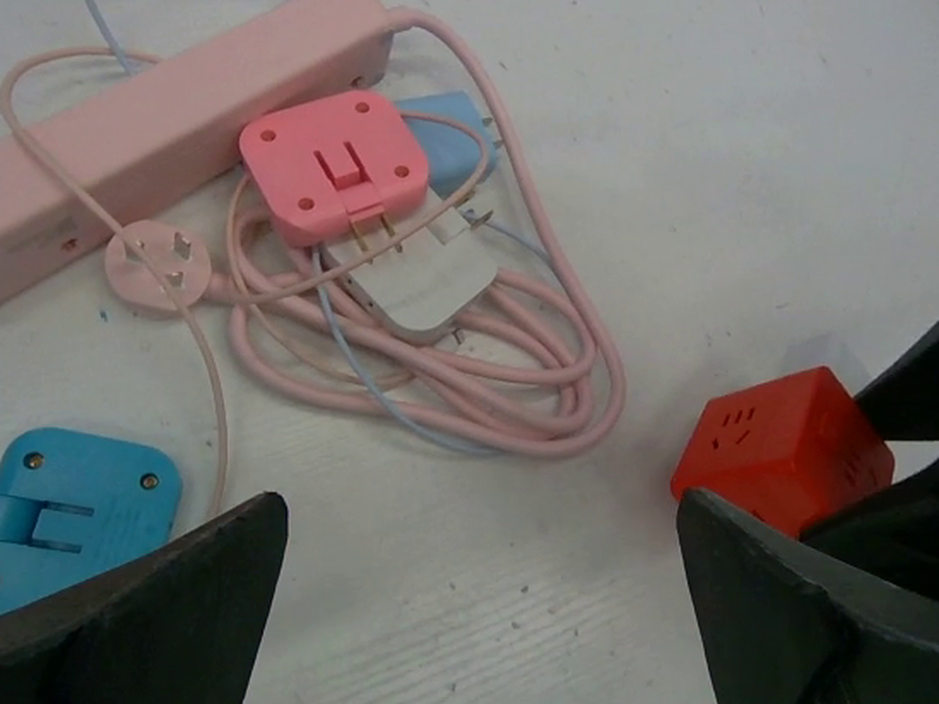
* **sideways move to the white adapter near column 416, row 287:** left: 33 mm
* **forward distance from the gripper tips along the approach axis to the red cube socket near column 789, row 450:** 62 mm
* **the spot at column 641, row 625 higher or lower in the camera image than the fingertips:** lower
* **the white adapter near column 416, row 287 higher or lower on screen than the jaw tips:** higher
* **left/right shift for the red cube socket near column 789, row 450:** right: 106 mm
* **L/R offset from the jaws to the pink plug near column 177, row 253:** left: 123 mm
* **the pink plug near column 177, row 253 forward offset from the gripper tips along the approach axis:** 128 mm
